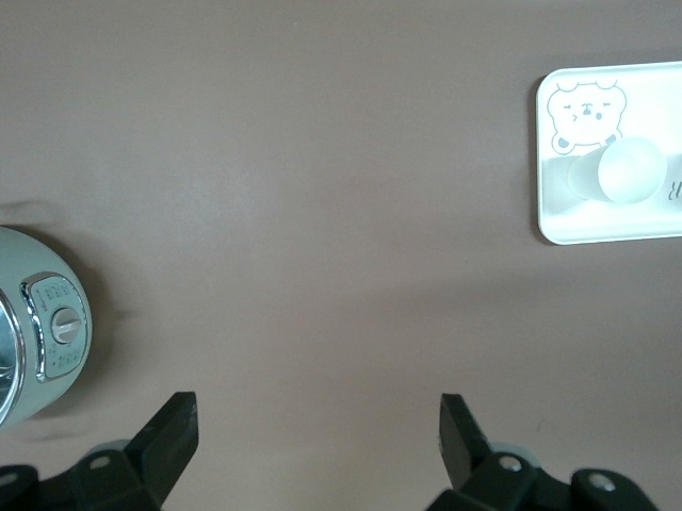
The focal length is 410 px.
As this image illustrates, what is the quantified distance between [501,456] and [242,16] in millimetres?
564

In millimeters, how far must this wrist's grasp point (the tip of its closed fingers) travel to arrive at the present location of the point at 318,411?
432

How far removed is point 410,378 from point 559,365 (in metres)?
0.208

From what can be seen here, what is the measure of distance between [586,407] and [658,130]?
385mm

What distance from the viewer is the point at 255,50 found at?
516 millimetres

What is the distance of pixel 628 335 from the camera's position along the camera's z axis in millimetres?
566

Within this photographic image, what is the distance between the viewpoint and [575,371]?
0.570 m

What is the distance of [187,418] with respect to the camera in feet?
0.469

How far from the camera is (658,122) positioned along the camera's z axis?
0.533 metres

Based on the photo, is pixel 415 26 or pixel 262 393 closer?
pixel 415 26

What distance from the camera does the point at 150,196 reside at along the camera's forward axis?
0.533 meters

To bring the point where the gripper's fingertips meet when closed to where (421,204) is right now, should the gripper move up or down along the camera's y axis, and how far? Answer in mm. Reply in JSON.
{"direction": "up", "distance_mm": 135}

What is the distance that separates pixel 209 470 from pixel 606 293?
0.603 m

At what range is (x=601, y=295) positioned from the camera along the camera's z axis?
559 mm

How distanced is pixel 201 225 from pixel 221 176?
6.9 cm

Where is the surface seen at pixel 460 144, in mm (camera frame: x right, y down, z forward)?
(151, -150, 534)

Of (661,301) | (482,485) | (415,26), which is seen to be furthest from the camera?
(661,301)

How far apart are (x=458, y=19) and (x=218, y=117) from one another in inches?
12.90

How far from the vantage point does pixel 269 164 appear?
1.744 ft

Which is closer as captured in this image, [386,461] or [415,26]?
[415,26]

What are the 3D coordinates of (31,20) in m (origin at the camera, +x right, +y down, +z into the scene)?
(-0.385, -0.295, 0.507)

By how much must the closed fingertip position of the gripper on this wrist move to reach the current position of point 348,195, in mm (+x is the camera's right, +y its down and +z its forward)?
(16, -147, 374)

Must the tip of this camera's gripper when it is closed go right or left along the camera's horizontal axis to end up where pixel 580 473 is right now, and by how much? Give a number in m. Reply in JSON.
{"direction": "right", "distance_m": 0.069}

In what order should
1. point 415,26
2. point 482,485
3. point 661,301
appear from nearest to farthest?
point 482,485 → point 415,26 → point 661,301

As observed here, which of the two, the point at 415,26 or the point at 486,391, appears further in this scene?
the point at 486,391

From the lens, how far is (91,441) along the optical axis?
56.9cm

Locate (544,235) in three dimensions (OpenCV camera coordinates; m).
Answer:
(0.266, -0.033, 0.549)
